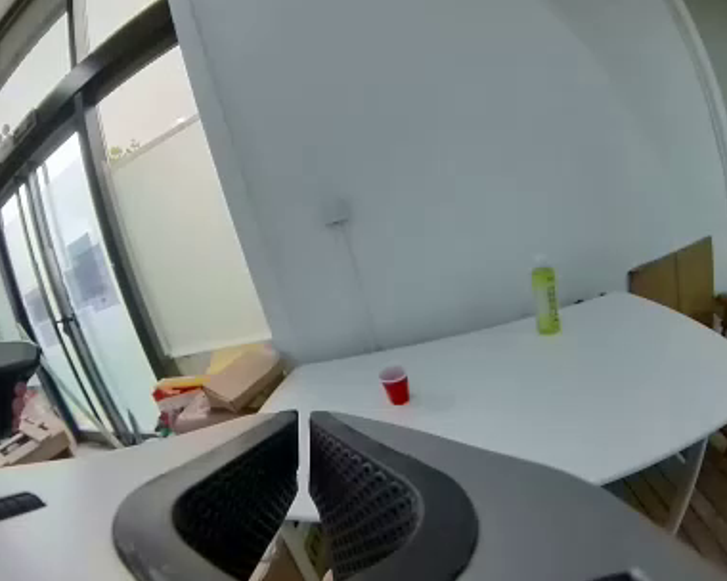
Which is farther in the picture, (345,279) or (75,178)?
(75,178)

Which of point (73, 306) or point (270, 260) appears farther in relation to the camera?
point (73, 306)

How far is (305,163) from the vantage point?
0.884 meters

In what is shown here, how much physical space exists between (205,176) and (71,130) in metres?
1.105

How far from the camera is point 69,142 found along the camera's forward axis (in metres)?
1.073

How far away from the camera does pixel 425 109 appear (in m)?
0.835

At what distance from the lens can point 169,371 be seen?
1402 mm

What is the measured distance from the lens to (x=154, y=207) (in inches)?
46.59

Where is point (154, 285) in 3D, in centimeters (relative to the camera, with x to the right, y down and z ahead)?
(-111.2, -1.3, 129.6)

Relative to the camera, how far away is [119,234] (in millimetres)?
1208

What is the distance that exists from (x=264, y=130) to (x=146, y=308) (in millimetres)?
1190

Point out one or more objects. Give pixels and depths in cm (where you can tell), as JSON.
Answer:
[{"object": "green bottle", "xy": [544, 295], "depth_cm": 70.0}, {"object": "white tabletop", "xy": [609, 371]}, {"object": "red cup", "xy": [395, 383], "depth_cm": 63.9}]

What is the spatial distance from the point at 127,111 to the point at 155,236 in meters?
0.735

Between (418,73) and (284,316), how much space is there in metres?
0.947

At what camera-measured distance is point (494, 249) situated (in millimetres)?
937

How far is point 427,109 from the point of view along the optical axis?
83.5 centimetres

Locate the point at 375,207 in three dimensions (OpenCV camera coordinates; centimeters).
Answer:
(4.4, -26.6, 91.5)

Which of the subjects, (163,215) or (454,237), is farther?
(163,215)
